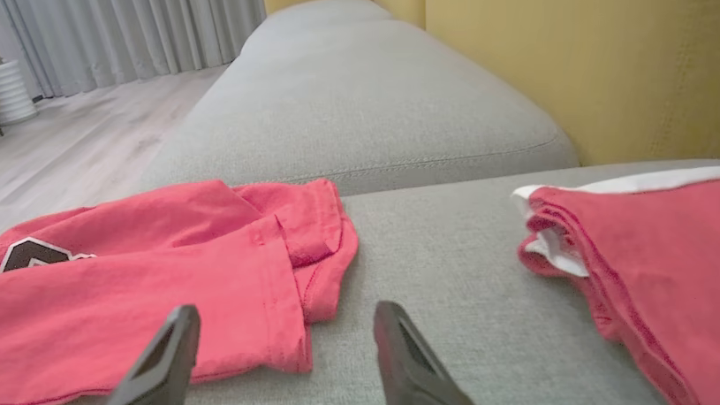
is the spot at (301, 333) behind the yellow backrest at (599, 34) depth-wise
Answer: No
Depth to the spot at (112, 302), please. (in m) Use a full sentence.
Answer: The spot at (112, 302) has a depth from the camera of 0.207 m.
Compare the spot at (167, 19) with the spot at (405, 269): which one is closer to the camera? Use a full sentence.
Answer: Of the spot at (167, 19) and the spot at (405, 269), the lower depth value goes to the spot at (405, 269).
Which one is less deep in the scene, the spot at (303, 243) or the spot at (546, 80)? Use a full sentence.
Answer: In the comparison between the spot at (303, 243) and the spot at (546, 80), the closer to the camera is the spot at (303, 243).
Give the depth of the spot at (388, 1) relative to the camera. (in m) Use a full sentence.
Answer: Seen from the camera, the spot at (388, 1) lies at a depth of 1.948 m.
